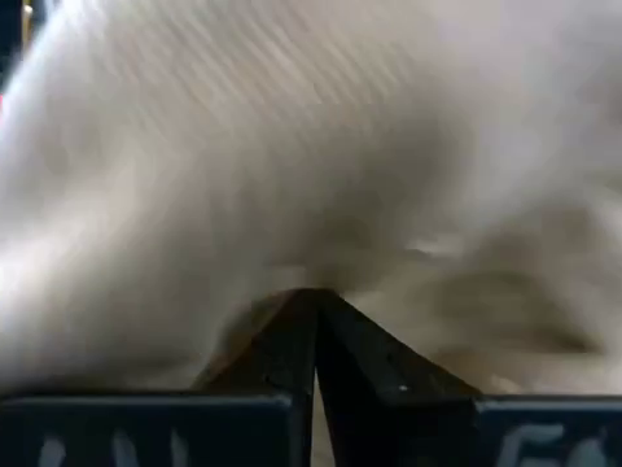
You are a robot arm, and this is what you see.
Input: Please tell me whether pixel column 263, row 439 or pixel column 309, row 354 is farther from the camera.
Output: Pixel column 309, row 354 is further.
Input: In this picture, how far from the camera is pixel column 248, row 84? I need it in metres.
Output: Around 0.068 metres.
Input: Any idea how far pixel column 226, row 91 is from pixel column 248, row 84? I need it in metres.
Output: Estimated: 0.004 metres.
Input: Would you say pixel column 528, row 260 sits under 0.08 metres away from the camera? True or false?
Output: false
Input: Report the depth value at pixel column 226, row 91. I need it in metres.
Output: Somewhere near 0.067 metres.
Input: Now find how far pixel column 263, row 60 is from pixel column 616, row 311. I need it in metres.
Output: Estimated: 0.106 metres.
